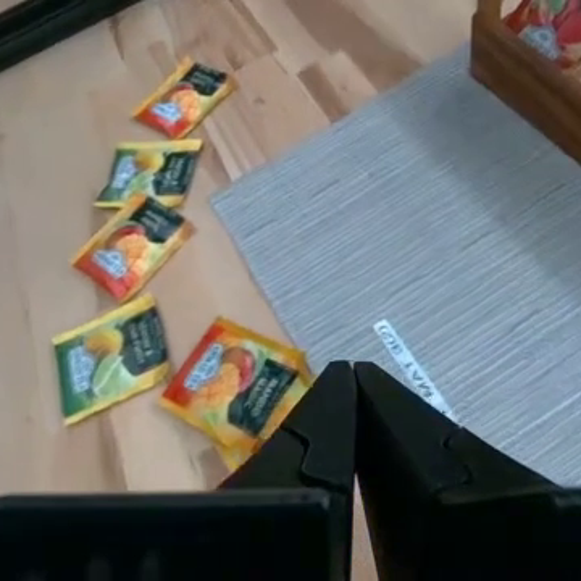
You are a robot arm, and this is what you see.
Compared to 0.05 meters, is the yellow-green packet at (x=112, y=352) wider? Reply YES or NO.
YES.
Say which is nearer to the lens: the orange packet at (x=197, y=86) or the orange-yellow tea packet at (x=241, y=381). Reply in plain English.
Comparing the orange packet at (x=197, y=86) and the orange-yellow tea packet at (x=241, y=381), the smaller distance from the camera belongs to the orange-yellow tea packet.
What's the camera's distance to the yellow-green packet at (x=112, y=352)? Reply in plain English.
The yellow-green packet at (x=112, y=352) is at a depth of 344 millimeters.
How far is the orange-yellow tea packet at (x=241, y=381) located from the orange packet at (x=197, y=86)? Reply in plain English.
Between the orange-yellow tea packet at (x=241, y=381) and the orange packet at (x=197, y=86), the distance is 281 millimeters.
